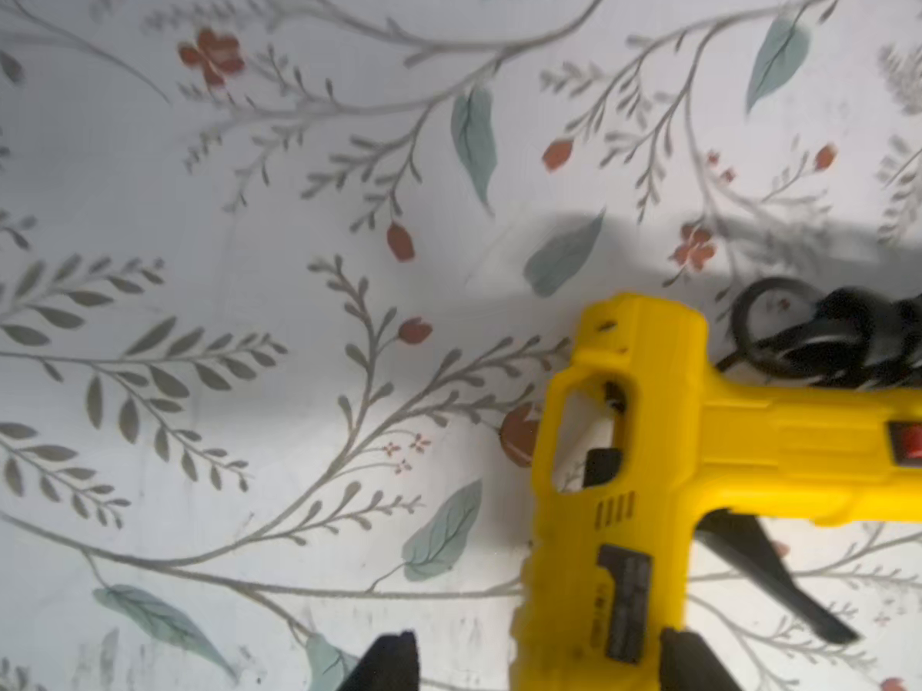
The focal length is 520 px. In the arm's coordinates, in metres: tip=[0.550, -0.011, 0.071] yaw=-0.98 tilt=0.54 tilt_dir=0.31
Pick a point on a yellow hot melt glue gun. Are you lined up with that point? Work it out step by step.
Yellow hot melt glue gun: pixel (624, 466)
Spot straight below the gripper: (516, 613)
Gap right in the image: about 0.026 m
Gap up in the image: about 0.030 m
Image right, in the arm's axes = (cos(yaw), sin(yaw)) = (cos(-0.98), sin(-0.98)) = (0.557, -0.830)
Image up, in the arm's axes = (-sin(yaw), cos(yaw)) = (0.830, 0.557)
Move = gap right * image right + gap up * image up = 0.026 * (0.557, -0.830) + 0.030 * (0.830, 0.557) = (0.039, -0.005) m
Target = tip + move = (0.550, -0.011) + (0.039, -0.005) = (0.589, -0.016) m
Distance to move = sqrt(0.039^2 + (-0.005)^2) = 0.039 m
Lined up (within 0.02 m)? 0.039 >= 0.02, so no
